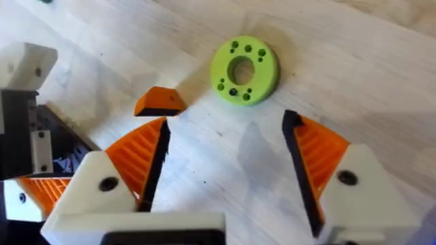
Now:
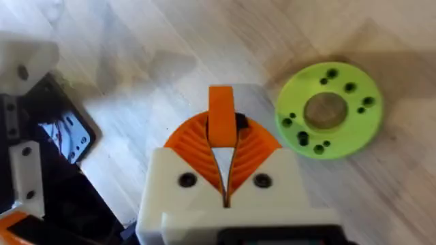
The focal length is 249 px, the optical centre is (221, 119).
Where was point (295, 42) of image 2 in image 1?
[214, 38]
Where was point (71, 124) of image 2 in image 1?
[80, 153]
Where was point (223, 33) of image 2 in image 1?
[171, 49]
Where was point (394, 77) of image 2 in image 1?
[276, 36]
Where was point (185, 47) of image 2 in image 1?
[150, 67]
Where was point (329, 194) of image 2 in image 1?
[267, 131]
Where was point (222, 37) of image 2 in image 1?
[170, 52]
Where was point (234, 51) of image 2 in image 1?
[180, 57]
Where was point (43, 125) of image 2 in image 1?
[58, 161]
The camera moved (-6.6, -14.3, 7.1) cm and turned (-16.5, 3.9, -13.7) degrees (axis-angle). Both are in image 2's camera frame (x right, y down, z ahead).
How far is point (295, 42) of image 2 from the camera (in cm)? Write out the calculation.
In image 1: (214, 38)
Lens distortion: small
Corrected for the turn = (214, 38) rotated by (16.5, -3.9, 13.7) degrees = (227, -53)
Shift in y = -53 - 42 = -95 px
Pixels from centre = -53 - 119 = -172 px
Depth = (focal length * move down - pixels from centre * move ahead) / shift = (249 * (-14.3) - (-172) * 7.1) / (-95) = (-3560.7 - (-1221.2)) / (-95) = -2339.5 / (-95) = 24.6 cm
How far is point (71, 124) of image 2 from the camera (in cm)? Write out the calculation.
In image 1: (80, 153)
Lens distortion: small
Corrected for the turn = (80, 153) rotated by (16.5, -3.9, 13.7) degrees = (58, 42)
Shift in y = 42 - 124 = -82 px
Pixels from centre = 42 - 119 = -77 px
Depth = (focal length * move down - pixels from centre * move ahead) / shift = (249 * (-14.3) - (-77) * 7.1) / (-82) = (-3560.7 - (-546.7)) / (-82) = -3014 / (-82) = 36.8 cm
